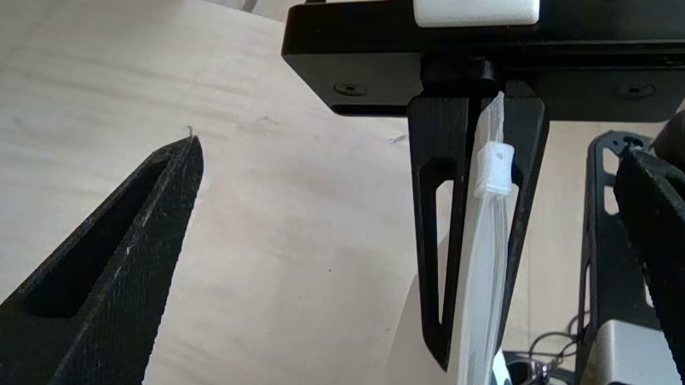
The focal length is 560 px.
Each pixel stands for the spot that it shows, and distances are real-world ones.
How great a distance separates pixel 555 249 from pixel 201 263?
1.095 meters

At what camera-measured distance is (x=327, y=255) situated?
0.266 m

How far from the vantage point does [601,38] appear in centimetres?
14.2

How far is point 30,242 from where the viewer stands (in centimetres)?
24.9

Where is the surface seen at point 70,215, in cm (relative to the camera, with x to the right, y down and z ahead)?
(-12.4, 1.1, 25.9)

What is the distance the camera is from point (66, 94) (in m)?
0.294

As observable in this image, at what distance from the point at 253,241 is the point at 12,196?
0.366ft

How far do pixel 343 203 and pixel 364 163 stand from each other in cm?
2.9

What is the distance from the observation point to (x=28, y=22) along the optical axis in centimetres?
31.5

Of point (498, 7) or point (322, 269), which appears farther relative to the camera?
point (322, 269)

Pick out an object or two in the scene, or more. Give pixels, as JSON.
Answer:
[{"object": "slider", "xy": [497, 170]}]

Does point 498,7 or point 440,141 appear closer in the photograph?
point 498,7

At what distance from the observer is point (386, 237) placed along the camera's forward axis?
276 mm

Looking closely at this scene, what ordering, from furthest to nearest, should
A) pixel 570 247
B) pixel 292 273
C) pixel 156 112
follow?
pixel 570 247 → pixel 156 112 → pixel 292 273

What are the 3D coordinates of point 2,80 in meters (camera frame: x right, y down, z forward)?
(-0.177, -0.058, 0.292)

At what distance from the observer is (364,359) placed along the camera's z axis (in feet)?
0.794

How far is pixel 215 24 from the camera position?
33.8 cm

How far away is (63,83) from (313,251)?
0.532 ft
